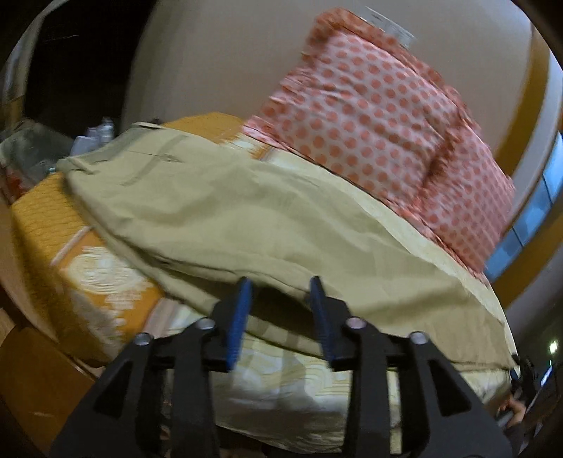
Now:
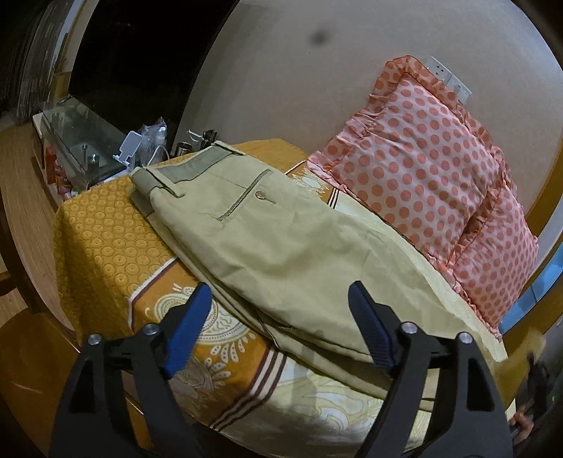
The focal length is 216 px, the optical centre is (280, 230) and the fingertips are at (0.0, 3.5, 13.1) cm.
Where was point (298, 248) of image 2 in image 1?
[197, 196]
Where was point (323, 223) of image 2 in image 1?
[231, 170]
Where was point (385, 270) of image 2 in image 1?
[318, 213]
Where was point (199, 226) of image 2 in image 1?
[102, 192]
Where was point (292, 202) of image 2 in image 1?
[200, 158]
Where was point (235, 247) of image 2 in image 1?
[130, 204]
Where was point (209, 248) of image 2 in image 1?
[107, 209]
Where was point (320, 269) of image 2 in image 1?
[226, 214]
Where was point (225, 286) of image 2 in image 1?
[119, 239]
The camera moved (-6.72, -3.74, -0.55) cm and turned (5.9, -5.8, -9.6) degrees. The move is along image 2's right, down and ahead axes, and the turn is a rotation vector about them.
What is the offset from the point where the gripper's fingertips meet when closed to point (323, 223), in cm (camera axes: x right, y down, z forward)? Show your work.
Same point in image 1: (231, 170)
Lens distortion: small
With the camera's turn undone = (231, 170) rotated by (-5.9, 5.8, 9.6) degrees = (263, 189)
Parallax in x = 263 - 323 = -60 px
Pixels from centre = 263 - 280 = -17 px
Depth = (focal length * move right - pixels from centre * move ahead) / parallax = (216 * (-6.72) - (-17) * (-0.55)) / (-60) = (-1451.52 - 9.35) / (-60) = -1460.87 / (-60) = 24.3 cm
Right of the camera: about 5.0 cm
Down from the camera: about -0.8 cm
From the fingertips = (right, down, depth) - fingertips = (5.0, -0.8, 24.3) - (0.0, 3.5, 13.1) = (5.0, -4.3, 11.2) cm
Between the fingers? no
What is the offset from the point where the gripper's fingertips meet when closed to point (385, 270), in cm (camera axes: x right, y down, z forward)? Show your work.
Same point in image 1: (318, 213)
Lens distortion: too large to triangulate
Depth by eye: about 28.3 cm
Right of the camera: about 15.3 cm
Down from the camera: about 5.8 cm
From the fingertips = (right, down, depth) - fingertips = (15.3, 5.8, 28.3) - (0.0, 3.5, 13.1) = (15.3, 2.3, 15.2) cm
Between the fingers? no
